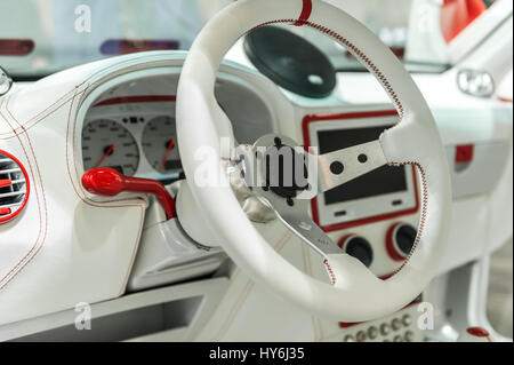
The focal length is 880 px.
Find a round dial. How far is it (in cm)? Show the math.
Position in the image: (110, 147)
Edge pixels: (82, 131), (137, 165)
Size in the image = √((137 − 82)² + (165 − 131)²) = 65 px
True size ≈ 9.4 cm
Distance = focal length × true size ÷ size in the image = 880 × 9.4 ÷ 65 = 127.3 cm
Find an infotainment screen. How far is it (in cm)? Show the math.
Position in the image: (366, 181)
Edge pixels: (328, 131), (385, 193)
Size in the image = √((385 − 328)² + (193 − 131)²) = 84 px
True size ≈ 13.9 cm
Distance = focal length × true size ÷ size in the image = 880 × 13.9 ÷ 84 = 145.6 cm
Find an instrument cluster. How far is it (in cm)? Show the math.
Position in the image: (152, 126)
Edge pixels: (81, 140), (268, 105)
Size in the image = √((268 − 81)² + (140 − 105)²) = 190 px
True size ≈ 28.1 cm
Distance = focal length × true size ÷ size in the image = 880 × 28.1 ÷ 190 = 130.1 cm
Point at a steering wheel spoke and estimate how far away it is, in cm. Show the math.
Position in the image: (348, 164)
Edge pixels: (318, 177), (382, 150)
Size in the image = √((382 − 318)² + (177 − 150)²) = 69 px
True size ≈ 8.6 cm
Distance = focal length × true size ÷ size in the image = 880 × 8.6 ÷ 69 = 109.7 cm
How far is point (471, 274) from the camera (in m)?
1.815
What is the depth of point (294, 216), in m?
1.065
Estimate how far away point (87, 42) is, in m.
1.321
